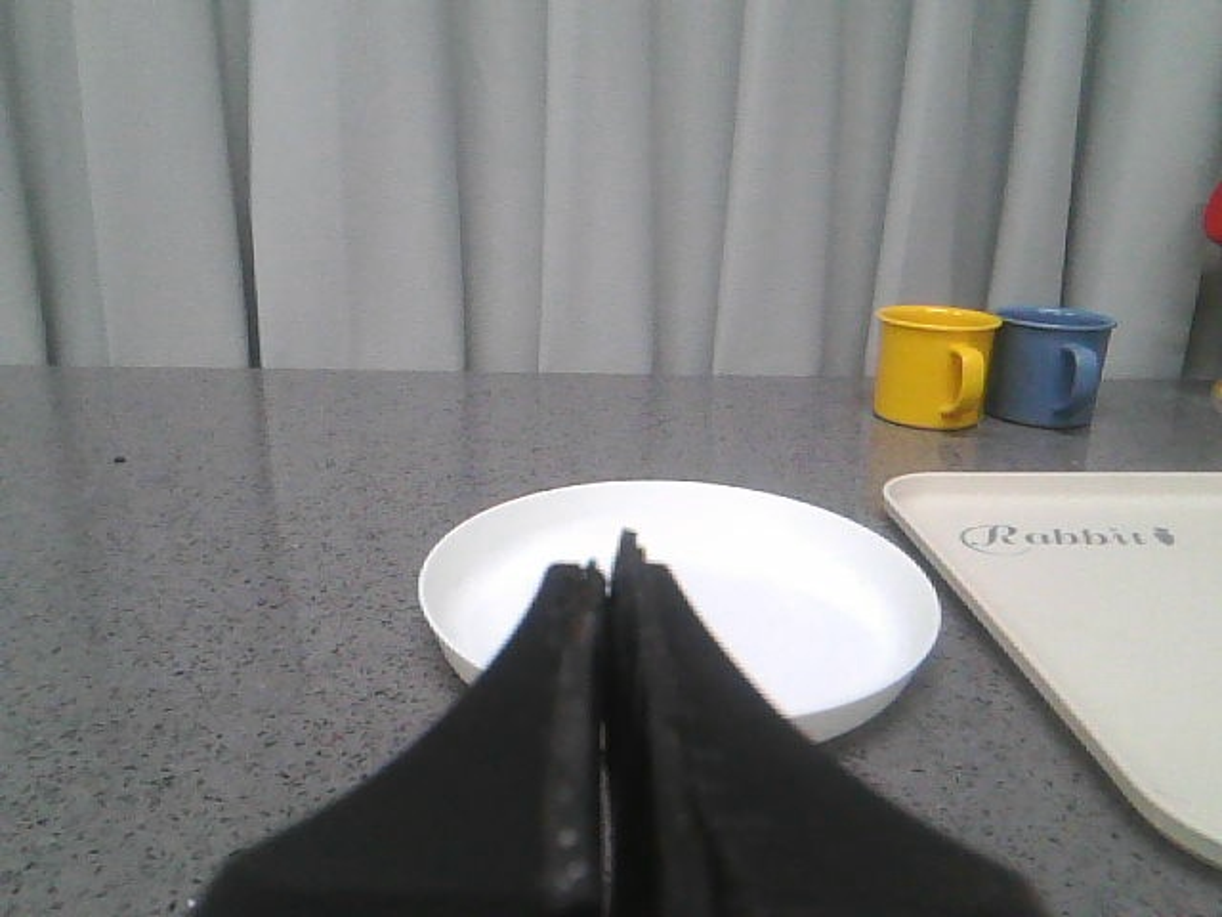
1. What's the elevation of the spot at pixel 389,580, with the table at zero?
0.0 in.
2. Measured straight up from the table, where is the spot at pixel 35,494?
0.0 in.
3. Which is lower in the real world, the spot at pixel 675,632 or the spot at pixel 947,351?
The spot at pixel 947,351.
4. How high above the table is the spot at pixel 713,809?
5.0 in.
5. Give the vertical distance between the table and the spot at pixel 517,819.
5.0 in.
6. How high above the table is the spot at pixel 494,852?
5.1 in.
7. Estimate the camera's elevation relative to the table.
6.8 in.
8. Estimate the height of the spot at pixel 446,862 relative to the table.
5.1 in.
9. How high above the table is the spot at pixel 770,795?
5.0 in.
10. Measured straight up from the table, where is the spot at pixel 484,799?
5.0 in.
